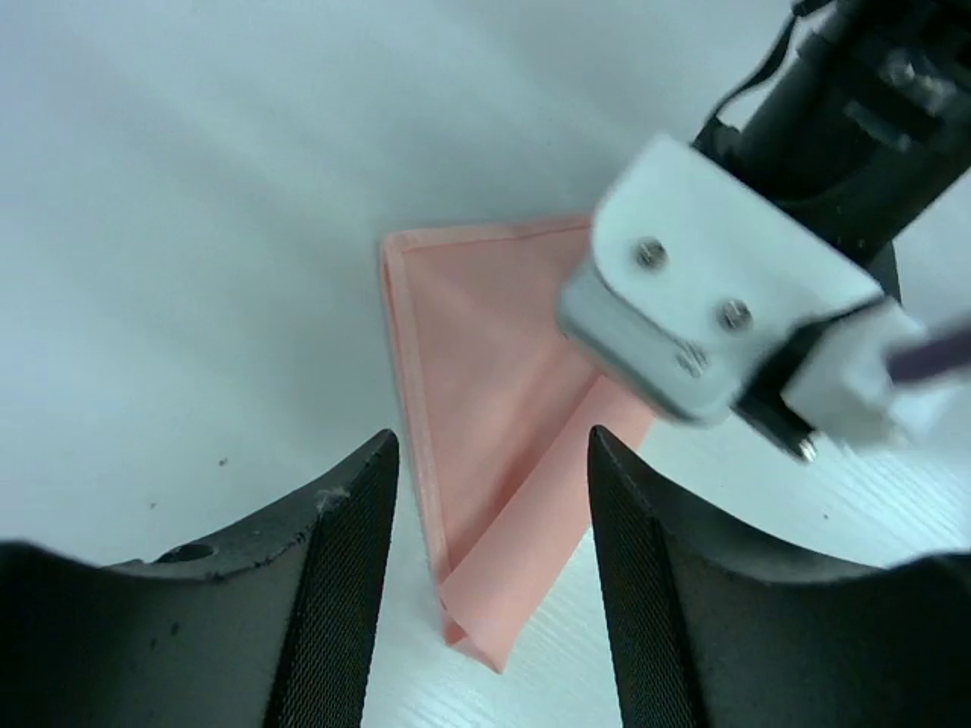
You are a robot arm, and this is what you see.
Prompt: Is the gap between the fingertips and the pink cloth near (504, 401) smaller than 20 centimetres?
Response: Yep

